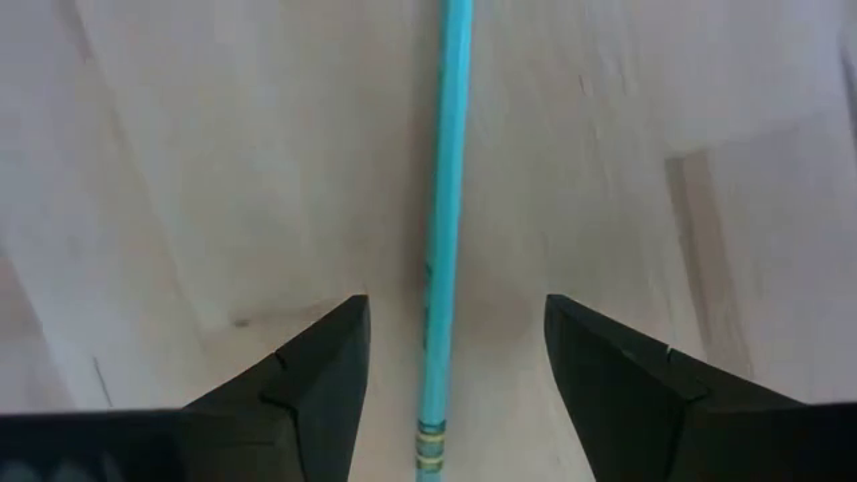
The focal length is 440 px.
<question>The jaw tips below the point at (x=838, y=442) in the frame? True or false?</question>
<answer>false</answer>
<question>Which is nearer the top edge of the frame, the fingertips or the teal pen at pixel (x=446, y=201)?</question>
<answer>the teal pen at pixel (x=446, y=201)</answer>
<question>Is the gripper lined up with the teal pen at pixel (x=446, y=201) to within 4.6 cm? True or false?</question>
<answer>true</answer>
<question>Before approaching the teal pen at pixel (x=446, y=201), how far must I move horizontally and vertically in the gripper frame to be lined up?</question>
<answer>0.6 cm to the left; 2.5 cm up</answer>
